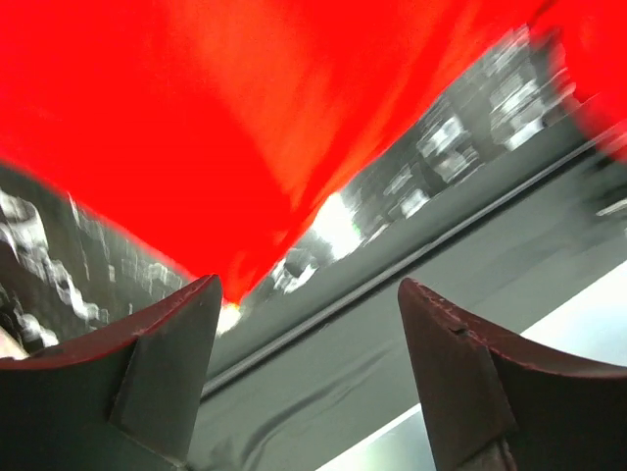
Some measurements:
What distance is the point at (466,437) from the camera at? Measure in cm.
9 cm.
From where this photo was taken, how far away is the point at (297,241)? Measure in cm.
28 cm.
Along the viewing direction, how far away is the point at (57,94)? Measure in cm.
22 cm.
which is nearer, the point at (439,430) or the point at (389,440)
The point at (439,430).
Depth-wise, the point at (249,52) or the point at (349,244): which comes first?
The point at (249,52).
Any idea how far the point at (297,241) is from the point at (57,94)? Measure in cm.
17 cm.
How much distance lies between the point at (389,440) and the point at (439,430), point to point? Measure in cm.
28 cm.
